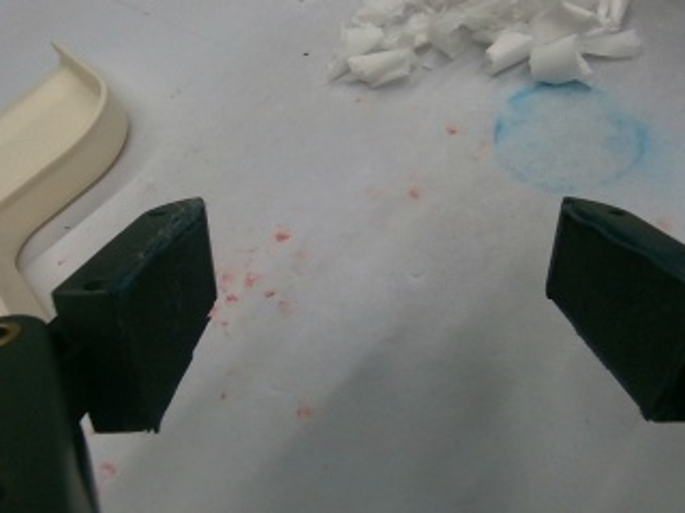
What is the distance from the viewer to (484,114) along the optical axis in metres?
0.159

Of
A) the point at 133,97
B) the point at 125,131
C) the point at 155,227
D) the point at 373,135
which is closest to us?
the point at 155,227

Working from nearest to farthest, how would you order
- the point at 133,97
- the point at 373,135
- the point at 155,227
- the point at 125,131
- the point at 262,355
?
the point at 155,227
the point at 262,355
the point at 373,135
the point at 125,131
the point at 133,97

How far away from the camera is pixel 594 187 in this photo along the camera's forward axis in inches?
5.29

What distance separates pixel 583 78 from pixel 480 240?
72 millimetres

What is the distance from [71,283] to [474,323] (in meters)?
0.093

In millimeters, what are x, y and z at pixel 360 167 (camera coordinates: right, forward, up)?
(7, 161, 31)

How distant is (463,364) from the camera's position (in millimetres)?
118

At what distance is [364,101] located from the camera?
7.03 inches

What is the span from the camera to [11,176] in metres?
0.209

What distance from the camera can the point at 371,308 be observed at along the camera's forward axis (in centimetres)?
13.3

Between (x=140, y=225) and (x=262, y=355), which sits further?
(x=262, y=355)

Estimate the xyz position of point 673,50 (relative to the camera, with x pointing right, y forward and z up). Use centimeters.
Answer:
(11.3, 15.3, 7.0)

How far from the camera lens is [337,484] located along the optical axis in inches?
4.38

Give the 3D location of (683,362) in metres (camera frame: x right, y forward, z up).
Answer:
(0.052, 0.069, -0.016)

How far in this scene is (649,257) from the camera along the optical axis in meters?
0.072

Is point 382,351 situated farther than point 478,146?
No

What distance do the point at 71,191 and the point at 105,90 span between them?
44 mm

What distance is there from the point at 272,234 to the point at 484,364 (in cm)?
7.9

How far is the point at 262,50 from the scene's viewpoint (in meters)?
0.215

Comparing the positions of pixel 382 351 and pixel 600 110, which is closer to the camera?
pixel 382 351
